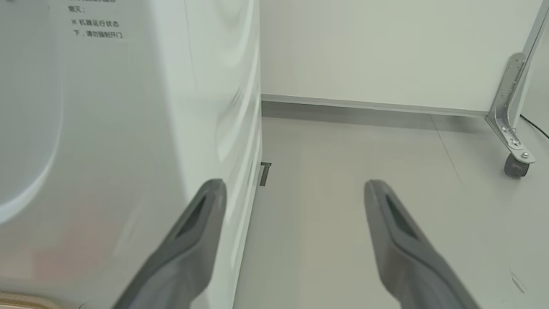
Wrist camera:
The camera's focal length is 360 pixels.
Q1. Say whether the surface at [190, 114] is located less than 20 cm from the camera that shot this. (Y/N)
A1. N

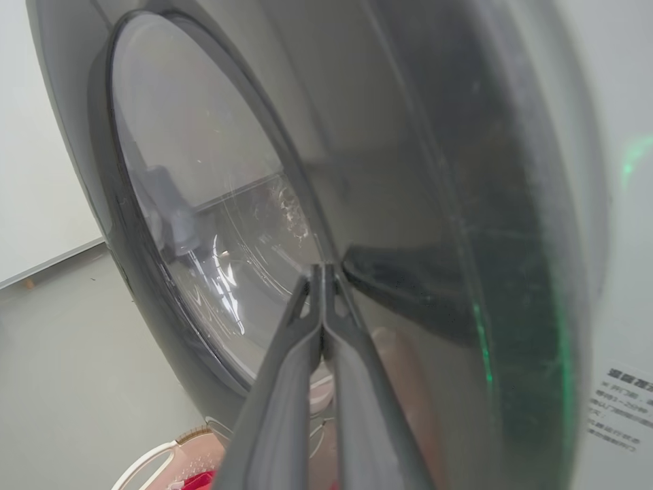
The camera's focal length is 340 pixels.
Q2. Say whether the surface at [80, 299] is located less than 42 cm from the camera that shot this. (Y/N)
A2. N

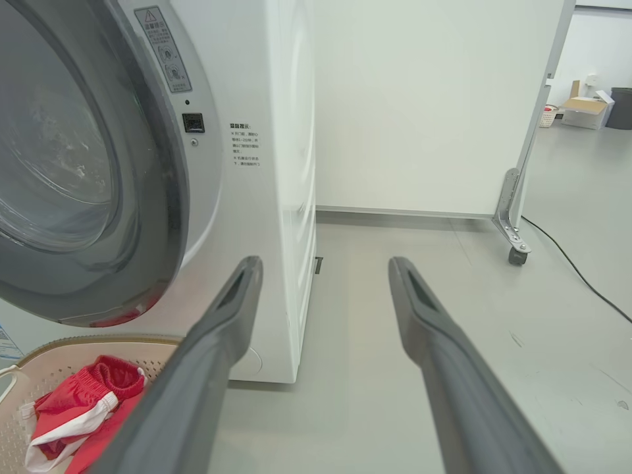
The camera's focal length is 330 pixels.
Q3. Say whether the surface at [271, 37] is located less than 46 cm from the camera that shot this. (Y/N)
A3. Y

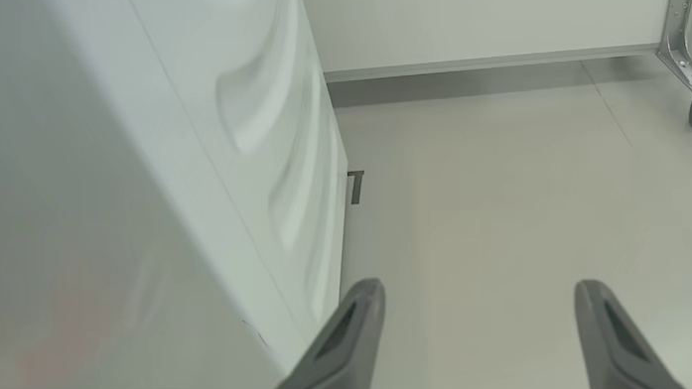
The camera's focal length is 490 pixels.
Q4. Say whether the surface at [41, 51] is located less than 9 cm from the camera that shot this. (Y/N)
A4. N

